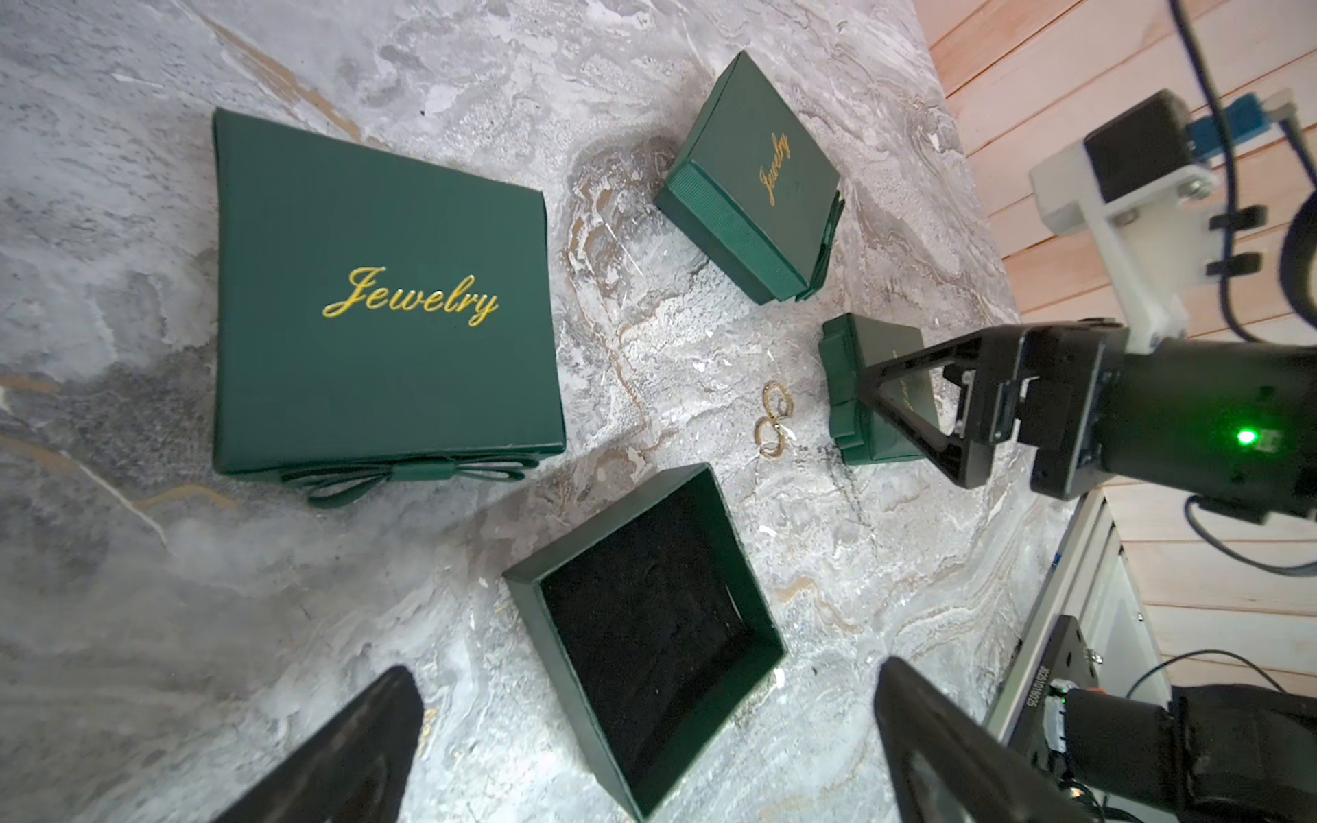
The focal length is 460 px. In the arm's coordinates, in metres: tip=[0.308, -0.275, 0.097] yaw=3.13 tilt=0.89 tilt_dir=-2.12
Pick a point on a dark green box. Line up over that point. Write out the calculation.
Dark green box: at (391, 364)
Going straight down, the gripper lands at: (545, 640)
Offset right in the picture ≈ -0.052 m
Offset up in the picture ≈ 0.069 m
Picture right, in the arm's axes = (cos(yaw), sin(yaw)) = (cos(3.13), sin(3.13)) = (-1.000, 0.012)
Picture up, in the arm's axes = (-sin(yaw), cos(yaw)) = (-0.012, -1.000)
Move = offset right · picture right + offset up · picture up = -0.052 · (-1.000, 0.012) + 0.069 · (-0.012, -1.000) = (0.051, -0.070) m
Target = tip + move = (0.308, -0.275) + (0.051, -0.070) = (0.359, -0.345) m
Length of the move = √(0.051² + (-0.070)²) = 0.087 m
Lined up to begin with (within 0.02 m)? 0.087 ≥ 0.02, so no
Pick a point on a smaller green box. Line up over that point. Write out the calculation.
Smaller green box: at (861, 341)
Going straight down, the gripper lands at: (545, 640)
Offset right in the picture ≈ 0.183 m
Offset up in the picture ≈ 0.136 m
Picture right, in the arm's axes = (cos(yaw), sin(yaw)) = (cos(3.13), sin(3.13)) = (-1.000, 0.012)
Picture up, in the arm's axes = (-sin(yaw), cos(yaw)) = (-0.012, -1.000)
Move = offset right · picture right + offset up · picture up = 0.183 · (-1.000, 0.012) + 0.136 · (-0.012, -1.000) = (-0.185, -0.134) m
Target = tip + move = (0.308, -0.275) + (-0.185, -0.134) = (0.123, -0.409) m
Length of the move = √((-0.185)² + (-0.134)²) = 0.228 m
Lined up to begin with (within 0.02 m)? 0.228 ≥ 0.02, so no
